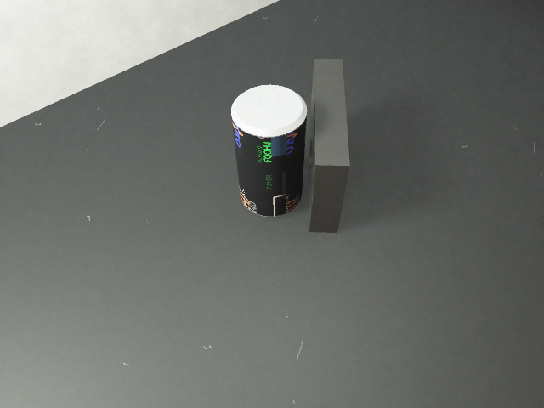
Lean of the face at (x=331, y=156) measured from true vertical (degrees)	90°
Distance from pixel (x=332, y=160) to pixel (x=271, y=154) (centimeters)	5.3 cm
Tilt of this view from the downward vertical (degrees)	37°
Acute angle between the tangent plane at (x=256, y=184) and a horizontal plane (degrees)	90°
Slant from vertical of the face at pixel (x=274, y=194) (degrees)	0°
